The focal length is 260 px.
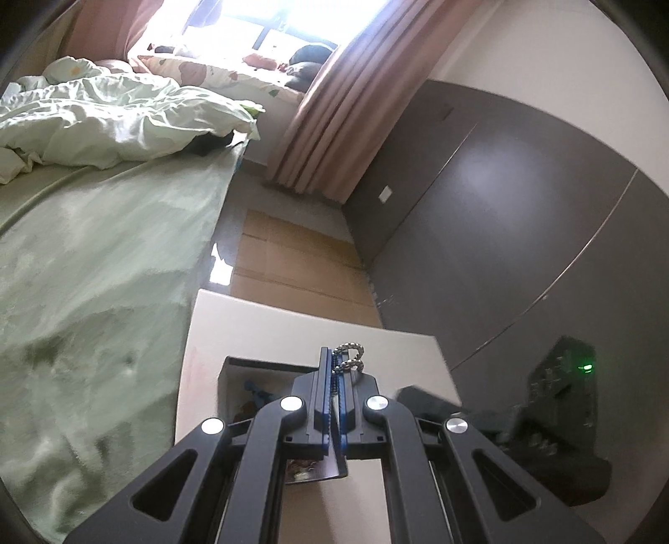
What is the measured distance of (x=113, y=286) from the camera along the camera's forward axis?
0.222 meters

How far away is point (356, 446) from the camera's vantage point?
0.218 feet

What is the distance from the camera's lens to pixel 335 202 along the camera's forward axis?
6.099 feet

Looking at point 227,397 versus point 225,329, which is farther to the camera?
point 225,329

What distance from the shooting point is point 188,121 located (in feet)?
1.557

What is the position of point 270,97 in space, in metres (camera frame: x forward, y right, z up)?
(1.206, -0.382, 1.137)

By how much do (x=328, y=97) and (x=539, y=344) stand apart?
1503mm

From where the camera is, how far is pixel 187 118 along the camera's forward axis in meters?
0.475

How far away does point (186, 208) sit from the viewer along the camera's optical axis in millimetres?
394

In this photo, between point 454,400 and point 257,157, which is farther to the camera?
point 257,157

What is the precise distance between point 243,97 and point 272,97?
181 mm

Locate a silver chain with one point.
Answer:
[350, 356]

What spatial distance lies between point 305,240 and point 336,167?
1.946 feet

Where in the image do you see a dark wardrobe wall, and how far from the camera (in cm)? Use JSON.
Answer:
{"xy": [522, 209], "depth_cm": 65.1}

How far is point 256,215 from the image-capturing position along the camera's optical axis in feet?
4.170

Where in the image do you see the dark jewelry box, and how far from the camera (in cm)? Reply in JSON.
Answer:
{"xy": [238, 376], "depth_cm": 21.8}

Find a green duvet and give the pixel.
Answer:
[92,250]

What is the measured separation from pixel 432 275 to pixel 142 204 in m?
0.969

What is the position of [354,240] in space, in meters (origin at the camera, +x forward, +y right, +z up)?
(1.588, 0.126, 0.286)

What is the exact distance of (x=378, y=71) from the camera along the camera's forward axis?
107.2 centimetres

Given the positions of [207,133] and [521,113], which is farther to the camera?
[521,113]
